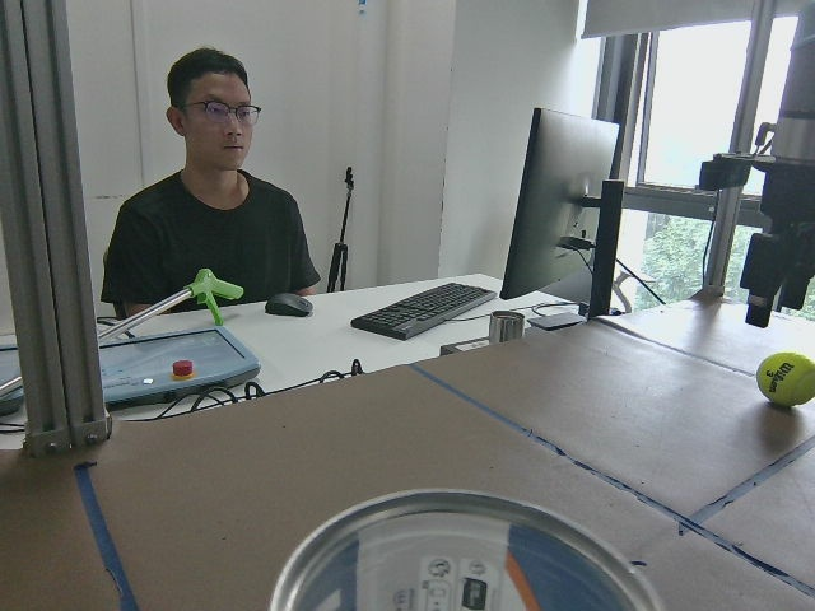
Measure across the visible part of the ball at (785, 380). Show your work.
Real span ≈ 6.5 cm
Edge pixels: (785, 353), (785, 406)
Apparent span = 406 - 353 = 53 px
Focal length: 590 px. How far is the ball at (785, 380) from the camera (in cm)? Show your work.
Depth = focal length × real span / apparent span = 590 × 6.5 / 53 = 72.4 cm
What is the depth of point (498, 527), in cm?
47.5
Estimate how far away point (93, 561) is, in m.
0.413
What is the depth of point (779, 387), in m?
0.715
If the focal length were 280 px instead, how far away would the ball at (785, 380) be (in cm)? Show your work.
Depth = focal length × real span / apparent span = 280 × 6.5 / 53 = 34.3 cm
